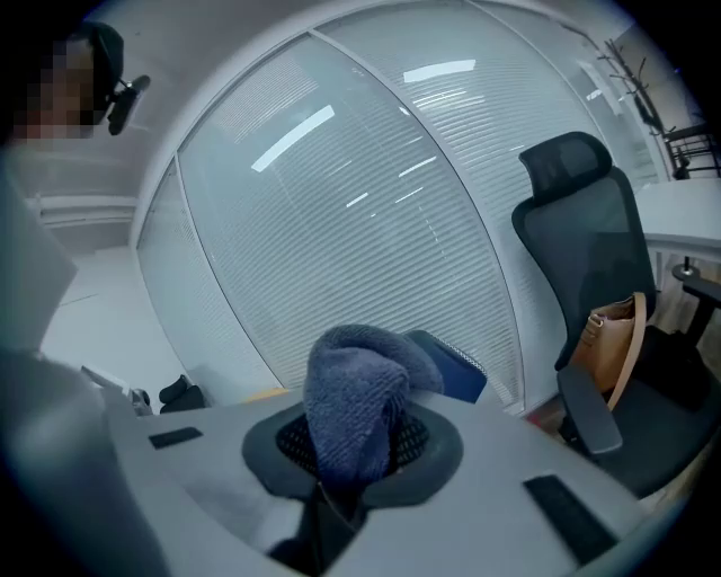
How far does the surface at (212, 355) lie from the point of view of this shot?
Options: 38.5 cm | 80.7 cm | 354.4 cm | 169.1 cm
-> 80.7 cm
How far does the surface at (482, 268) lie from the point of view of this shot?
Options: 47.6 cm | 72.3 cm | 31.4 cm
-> 47.6 cm
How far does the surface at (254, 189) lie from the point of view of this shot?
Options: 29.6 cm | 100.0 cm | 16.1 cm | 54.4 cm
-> 54.4 cm
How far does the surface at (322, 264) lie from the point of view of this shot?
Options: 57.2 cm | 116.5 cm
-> 57.2 cm
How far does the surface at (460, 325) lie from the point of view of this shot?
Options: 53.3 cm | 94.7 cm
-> 53.3 cm
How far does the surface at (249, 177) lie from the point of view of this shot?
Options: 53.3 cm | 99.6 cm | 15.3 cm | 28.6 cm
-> 53.3 cm
